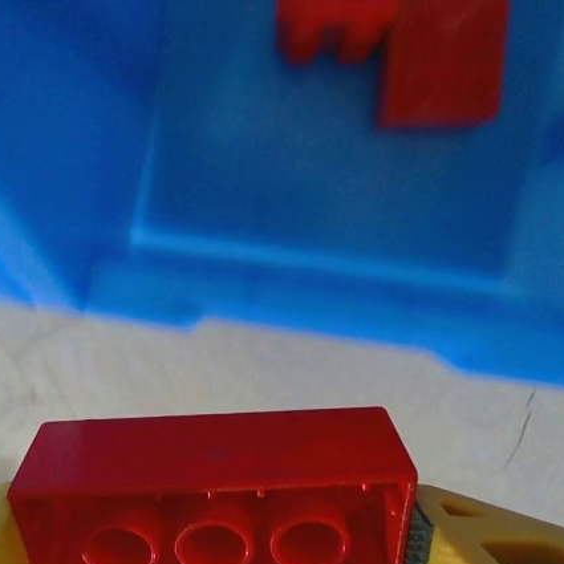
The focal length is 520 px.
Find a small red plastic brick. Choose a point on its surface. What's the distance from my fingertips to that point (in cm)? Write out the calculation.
Where the fingertips would meet: at (219, 516), depth ≈ 9.3 cm
Small red plastic brick: at (231, 516), depth ≈ 8.1 cm
Forward = object depth − fingertip depth = 8.1 − 9.3 = -1.2 cm
Right of the fingertips ≈ 0.2 cm
Down from the fingertips ≈ -0.5 cm
Total distance = √(forward² + right² + down²) = √((-1.2)² + 0.2² + (-0.5)²) = 1.3 cm
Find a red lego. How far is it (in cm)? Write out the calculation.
Pixel: (352, 27)
Edges: (279, 31), (386, 31)
Apparent size = 386 − 279 = 107 px
Real size ≈ 3.1 cm
Distance = focal length × real size / apparent size = 520 × 3.1 / 107 = 15.1 cm
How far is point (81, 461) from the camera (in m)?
0.08
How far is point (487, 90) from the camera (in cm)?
14.7
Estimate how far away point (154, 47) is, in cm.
16.6
